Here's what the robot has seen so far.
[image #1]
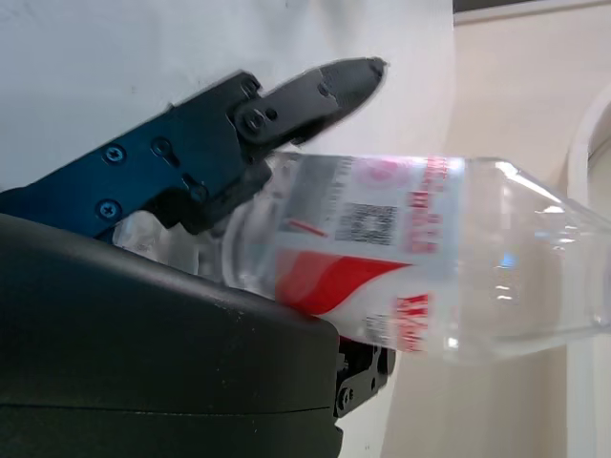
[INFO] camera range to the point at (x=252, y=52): 20 centimeters
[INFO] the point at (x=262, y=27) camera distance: 21 centimeters
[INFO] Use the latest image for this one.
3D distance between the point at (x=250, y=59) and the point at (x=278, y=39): 3 centimeters
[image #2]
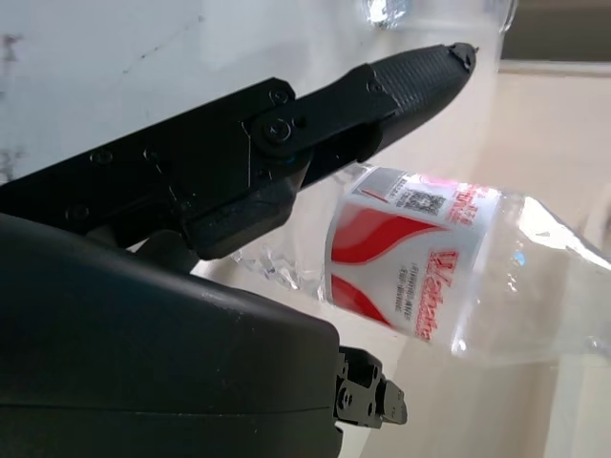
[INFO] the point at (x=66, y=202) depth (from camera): 7 centimeters
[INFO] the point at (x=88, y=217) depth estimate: 7 centimeters
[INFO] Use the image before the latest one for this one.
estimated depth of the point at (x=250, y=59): 20 centimeters
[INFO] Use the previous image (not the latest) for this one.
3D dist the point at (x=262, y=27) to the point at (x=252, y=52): 2 centimeters
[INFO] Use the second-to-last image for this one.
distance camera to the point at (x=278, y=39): 22 centimeters
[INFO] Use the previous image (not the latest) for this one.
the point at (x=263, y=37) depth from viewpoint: 21 centimeters
